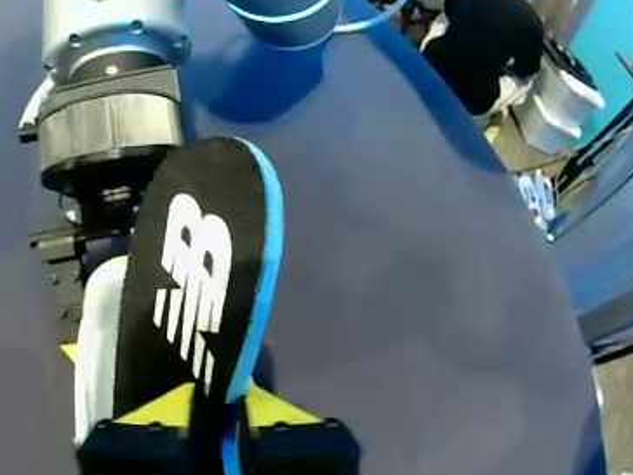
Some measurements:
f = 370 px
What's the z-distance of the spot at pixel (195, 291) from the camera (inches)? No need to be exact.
4
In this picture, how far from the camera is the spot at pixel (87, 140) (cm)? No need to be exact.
12
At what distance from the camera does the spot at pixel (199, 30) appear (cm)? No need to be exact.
40
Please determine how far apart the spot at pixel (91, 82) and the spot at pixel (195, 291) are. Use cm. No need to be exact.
14
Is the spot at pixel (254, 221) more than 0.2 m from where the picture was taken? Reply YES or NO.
NO
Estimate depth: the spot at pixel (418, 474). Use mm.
230
